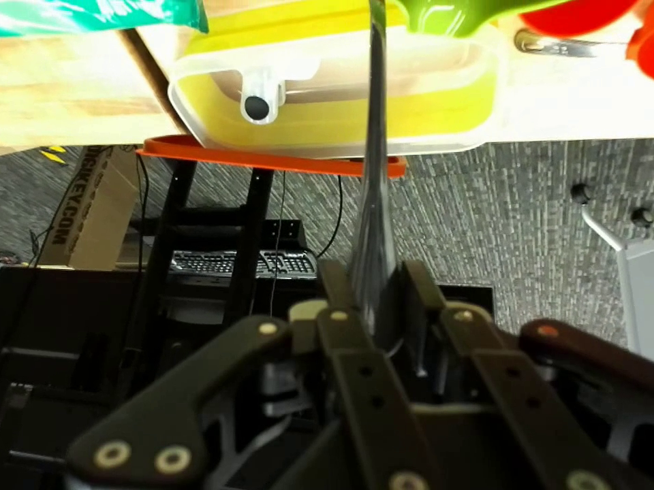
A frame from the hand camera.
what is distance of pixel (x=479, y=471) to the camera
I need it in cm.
approx. 8.4 cm
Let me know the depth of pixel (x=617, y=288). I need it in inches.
approx. 122.3 in
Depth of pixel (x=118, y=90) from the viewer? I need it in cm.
approx. 47.5 cm
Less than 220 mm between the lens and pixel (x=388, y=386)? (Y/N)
Y
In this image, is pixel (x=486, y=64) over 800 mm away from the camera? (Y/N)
N
